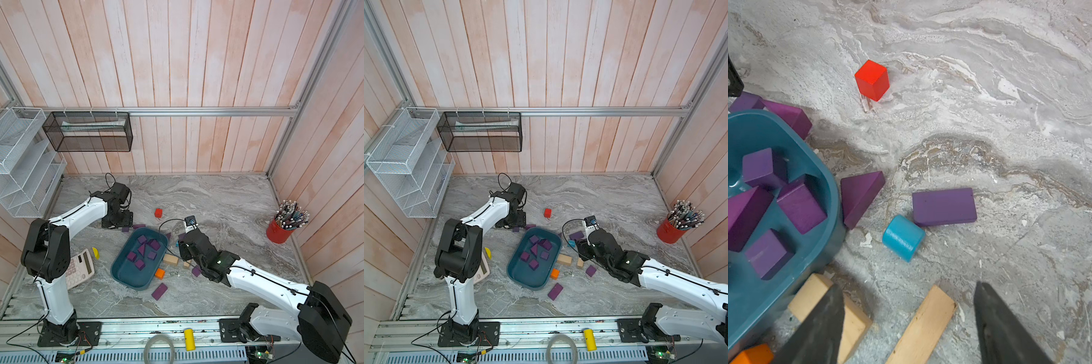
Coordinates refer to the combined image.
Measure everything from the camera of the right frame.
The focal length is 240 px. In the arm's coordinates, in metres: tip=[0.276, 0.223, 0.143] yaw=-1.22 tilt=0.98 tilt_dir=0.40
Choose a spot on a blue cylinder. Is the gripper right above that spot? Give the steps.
Blue cylinder: at (902, 238)
Going straight down, the gripper lands at: (923, 302)
Error right in the image ~ -0.016 m
Error up in the image ~ 0.045 m
Image right, in the arm's axes = (cos(yaw), sin(yaw)) = (cos(-1.22), sin(-1.22)) = (0.344, -0.939)
Image up, in the arm's axes = (-sin(yaw), cos(yaw)) = (0.939, 0.344)
Move = error right * image right + error up * image up = -0.016 * (0.344, -0.939) + 0.045 * (0.939, 0.344) = (0.037, 0.031) m
Goal = tip + move = (0.276, 0.223) + (0.037, 0.031) = (0.313, 0.254) m
Length of the move = sqrt(0.037**2 + 0.031**2) = 0.048 m
Lined up (within 0.02 m)? 0.048 >= 0.02, so no
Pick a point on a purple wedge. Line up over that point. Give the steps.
Purple wedge: at (858, 194)
Going straight down, the gripper lands at: (923, 302)
Error right in the image ~ -0.059 m
Error up in the image ~ 0.083 m
Image right, in the arm's axes = (cos(yaw), sin(yaw)) = (cos(-1.22), sin(-1.22)) = (0.344, -0.939)
Image up, in the arm's axes = (-sin(yaw), cos(yaw)) = (0.939, 0.344)
Move = error right * image right + error up * image up = -0.059 * (0.344, -0.939) + 0.083 * (0.939, 0.344) = (0.058, 0.084) m
Goal = tip + move = (0.276, 0.223) + (0.058, 0.084) = (0.334, 0.307) m
Length of the move = sqrt(0.058**2 + 0.084**2) = 0.102 m
Already lined up (within 0.02 m)? 0.102 >= 0.02, so no
